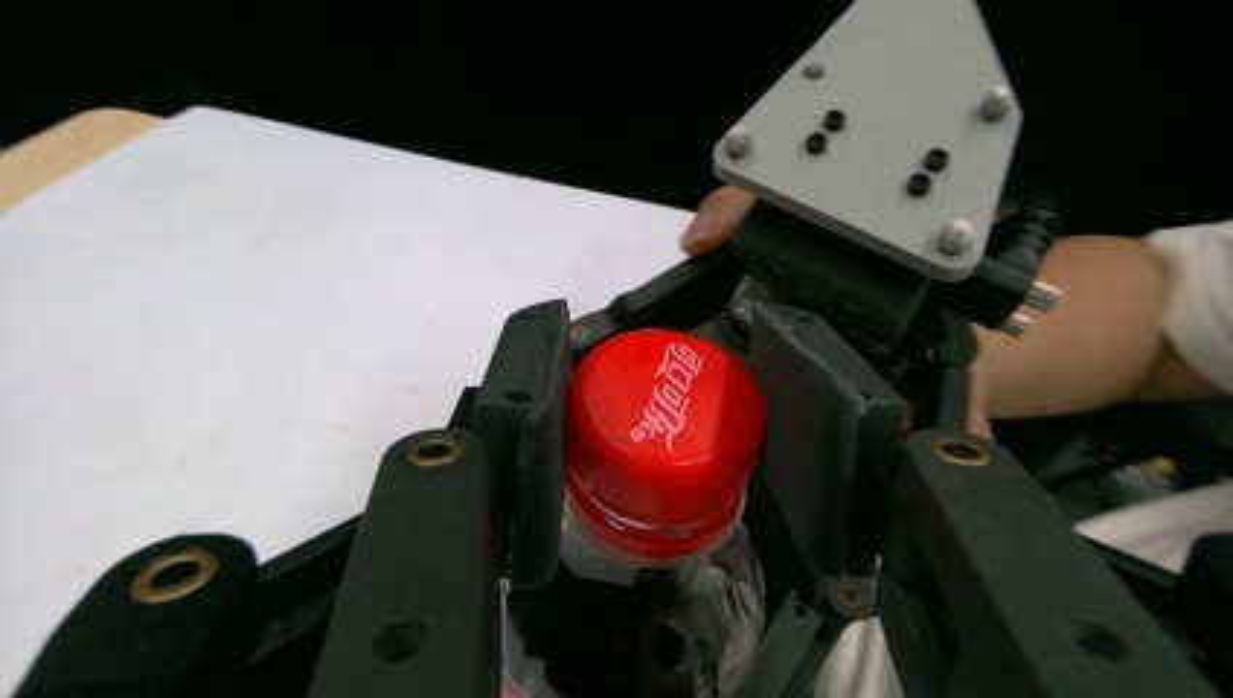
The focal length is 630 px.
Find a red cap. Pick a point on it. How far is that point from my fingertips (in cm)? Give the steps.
Where the fingertips would meet: pixel (674, 385), depth ≈ 11.2 cm
Red cap: pixel (664, 423), depth ≈ 9.8 cm
Ahead = object depth - fingertip depth = 9.8 - 11.2 = -1.4 cm
Right of the fingertips ≈ -0.3 cm
Down from the fingertips ≈ 0.5 cm
Straight-line distance = √(ahead² + right² + down²) = √((-1.4)² + (-0.3)² + 0.5²) = 1.5 cm
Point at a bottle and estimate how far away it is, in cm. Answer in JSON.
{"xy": [655, 588], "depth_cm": 13.0}
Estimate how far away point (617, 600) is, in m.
0.130
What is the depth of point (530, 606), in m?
0.131
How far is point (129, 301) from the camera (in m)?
0.378
